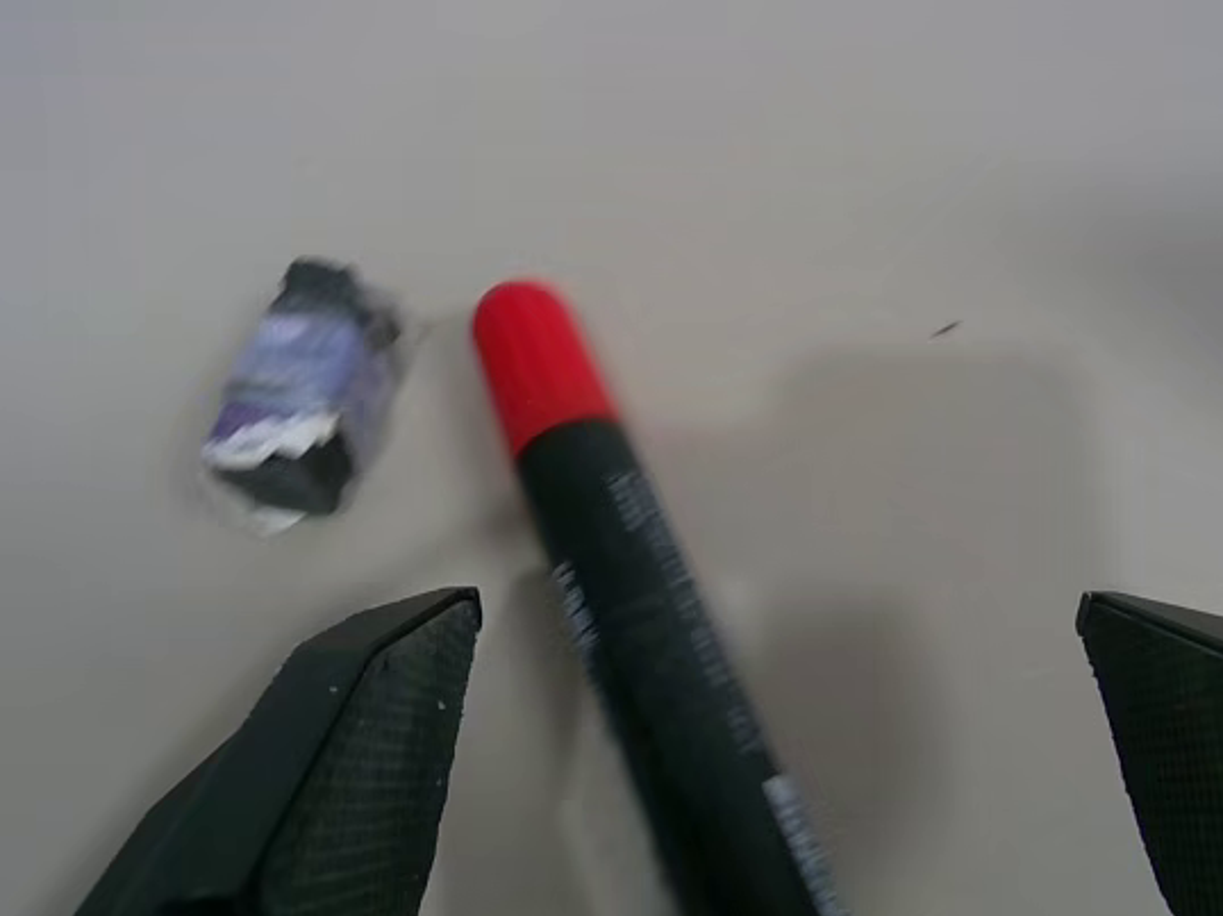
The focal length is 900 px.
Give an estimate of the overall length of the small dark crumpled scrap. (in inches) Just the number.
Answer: 1.4
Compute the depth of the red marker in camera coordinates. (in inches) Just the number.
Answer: 4.1
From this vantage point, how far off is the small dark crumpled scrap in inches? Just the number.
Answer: 4.6
